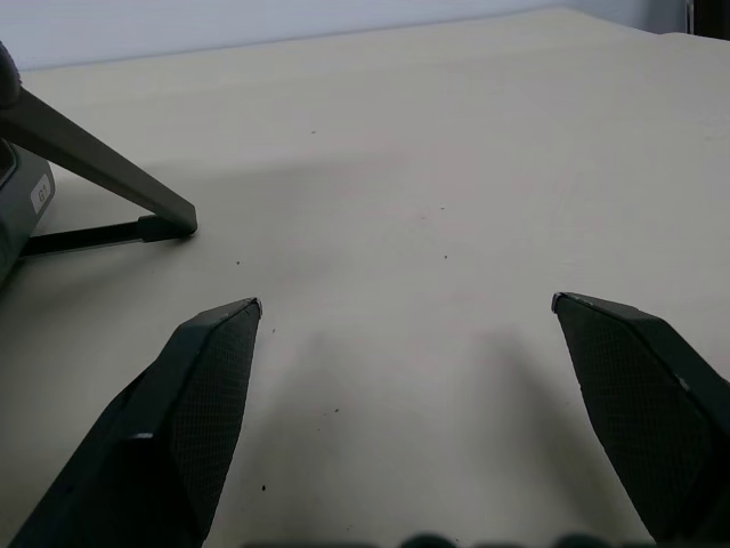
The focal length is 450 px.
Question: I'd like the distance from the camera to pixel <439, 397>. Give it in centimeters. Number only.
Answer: 11.9

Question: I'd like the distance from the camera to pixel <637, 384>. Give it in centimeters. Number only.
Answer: 7.2

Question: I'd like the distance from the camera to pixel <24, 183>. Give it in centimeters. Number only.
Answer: 17.8

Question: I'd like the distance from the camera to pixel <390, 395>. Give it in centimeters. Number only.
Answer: 12.0

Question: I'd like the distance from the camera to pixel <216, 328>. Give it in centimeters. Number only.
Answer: 7.7

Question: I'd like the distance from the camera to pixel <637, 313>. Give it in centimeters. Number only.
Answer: 8.3

